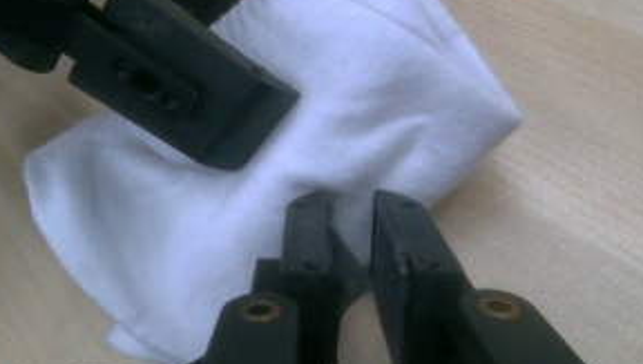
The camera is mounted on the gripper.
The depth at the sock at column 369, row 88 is 95mm.
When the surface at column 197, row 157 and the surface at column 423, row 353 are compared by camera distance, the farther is the surface at column 197, row 157.
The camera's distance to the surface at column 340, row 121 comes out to 95mm.
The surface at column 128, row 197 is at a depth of 107mm.
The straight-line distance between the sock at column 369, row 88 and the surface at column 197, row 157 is 37mm.
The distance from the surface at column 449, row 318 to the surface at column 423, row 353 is 7mm.
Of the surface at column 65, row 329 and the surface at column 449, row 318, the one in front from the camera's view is the surface at column 449, row 318.
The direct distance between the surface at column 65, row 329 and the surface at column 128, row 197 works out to 71mm.
